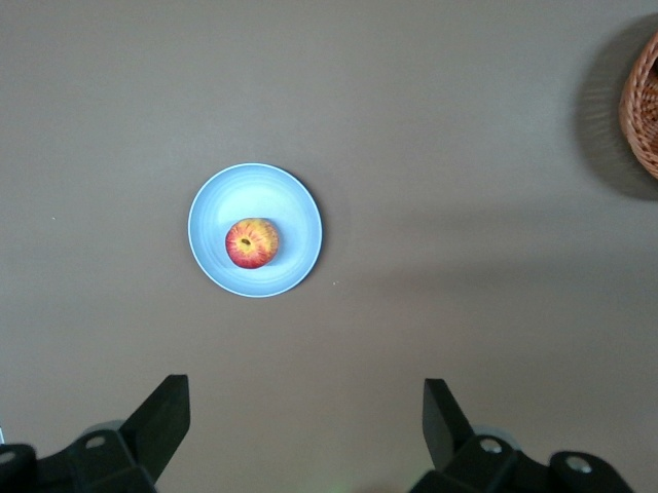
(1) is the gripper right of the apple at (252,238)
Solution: yes
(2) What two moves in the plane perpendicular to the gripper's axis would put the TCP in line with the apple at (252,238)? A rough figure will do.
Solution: left: 10 centimetres; up: 4 centimetres
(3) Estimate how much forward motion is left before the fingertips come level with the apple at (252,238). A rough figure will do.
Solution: about 39 centimetres
